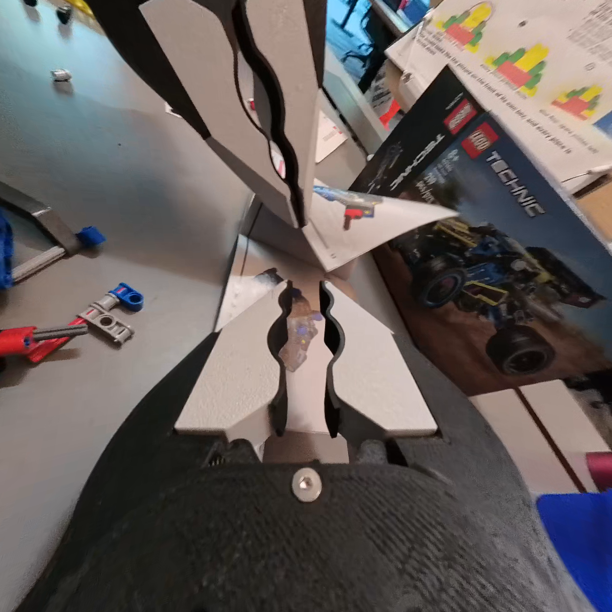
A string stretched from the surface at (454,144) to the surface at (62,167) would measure 11 inches.
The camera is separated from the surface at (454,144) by 8 inches.
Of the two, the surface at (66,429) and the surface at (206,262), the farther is the surface at (206,262).
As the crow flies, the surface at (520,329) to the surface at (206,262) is 9 inches.
